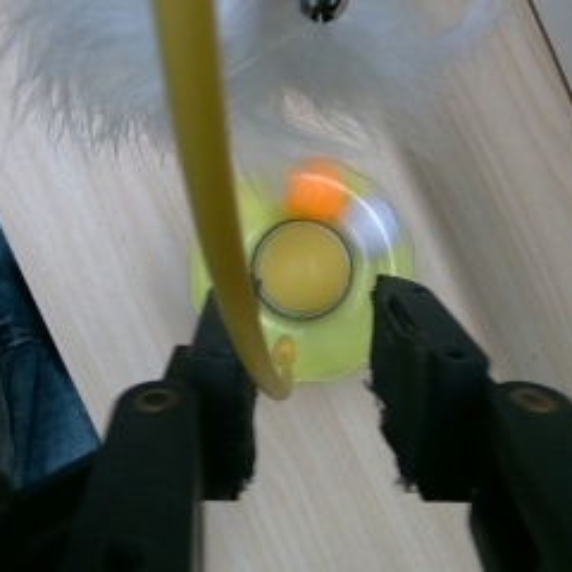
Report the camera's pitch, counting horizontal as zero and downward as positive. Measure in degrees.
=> ~89°
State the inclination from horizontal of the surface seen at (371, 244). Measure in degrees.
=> ~15°
